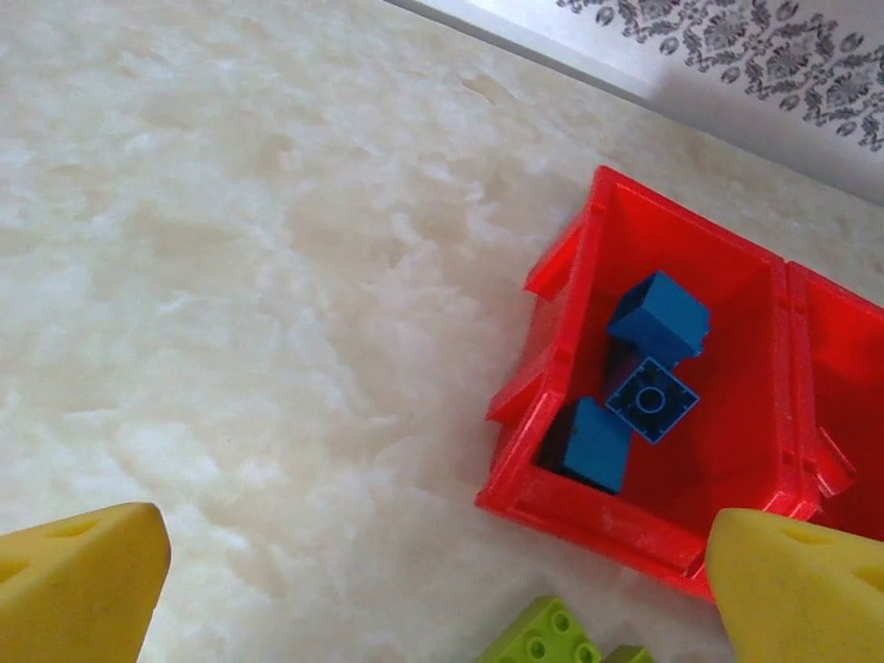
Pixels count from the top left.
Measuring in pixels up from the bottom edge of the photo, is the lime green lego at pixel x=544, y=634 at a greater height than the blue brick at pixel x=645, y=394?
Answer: No.
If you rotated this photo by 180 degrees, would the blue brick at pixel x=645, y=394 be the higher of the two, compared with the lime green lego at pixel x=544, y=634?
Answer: No.
